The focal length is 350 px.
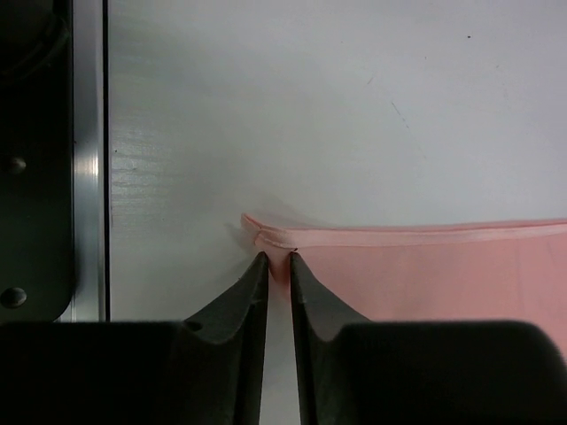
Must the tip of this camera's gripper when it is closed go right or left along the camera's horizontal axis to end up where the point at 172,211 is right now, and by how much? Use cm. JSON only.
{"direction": "left", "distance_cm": 4.3}

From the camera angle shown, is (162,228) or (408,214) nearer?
(162,228)

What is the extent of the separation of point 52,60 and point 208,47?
2.45 inches

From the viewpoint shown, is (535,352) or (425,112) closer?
(535,352)

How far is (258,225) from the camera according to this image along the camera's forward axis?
0.158 metres

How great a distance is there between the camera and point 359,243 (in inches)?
7.39

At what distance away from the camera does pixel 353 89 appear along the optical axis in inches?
7.58

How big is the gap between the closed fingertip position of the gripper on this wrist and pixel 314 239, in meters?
0.032

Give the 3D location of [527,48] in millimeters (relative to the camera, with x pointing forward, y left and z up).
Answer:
(293, -210, 141)

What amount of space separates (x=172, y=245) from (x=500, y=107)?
10.46 inches

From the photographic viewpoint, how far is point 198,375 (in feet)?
0.144

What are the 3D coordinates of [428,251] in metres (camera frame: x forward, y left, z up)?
(0.214, -0.091, -0.024)

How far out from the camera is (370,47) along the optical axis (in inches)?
7.93

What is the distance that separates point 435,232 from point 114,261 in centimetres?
18.3

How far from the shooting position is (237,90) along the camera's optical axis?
158 millimetres

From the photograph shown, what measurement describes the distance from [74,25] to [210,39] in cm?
5.3

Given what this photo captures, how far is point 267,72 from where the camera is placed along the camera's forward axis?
0.546 feet

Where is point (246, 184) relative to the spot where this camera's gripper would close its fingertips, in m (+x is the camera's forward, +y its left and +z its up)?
(0.008, 0.014, 0.034)

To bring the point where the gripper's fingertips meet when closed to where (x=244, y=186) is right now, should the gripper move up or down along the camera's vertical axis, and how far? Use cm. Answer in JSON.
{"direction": "up", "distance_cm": 3.3}

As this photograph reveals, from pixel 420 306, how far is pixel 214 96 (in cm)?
16.6

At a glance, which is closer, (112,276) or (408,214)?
(112,276)

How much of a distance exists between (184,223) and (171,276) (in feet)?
0.072

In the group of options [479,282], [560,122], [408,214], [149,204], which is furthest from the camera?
[560,122]

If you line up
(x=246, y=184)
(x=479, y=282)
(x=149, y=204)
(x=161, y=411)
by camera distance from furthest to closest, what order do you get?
1. (x=479, y=282)
2. (x=246, y=184)
3. (x=149, y=204)
4. (x=161, y=411)

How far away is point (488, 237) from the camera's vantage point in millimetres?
247

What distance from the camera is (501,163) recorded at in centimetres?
26.2

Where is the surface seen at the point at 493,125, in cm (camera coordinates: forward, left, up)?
(26.0, -16.1, 6.7)
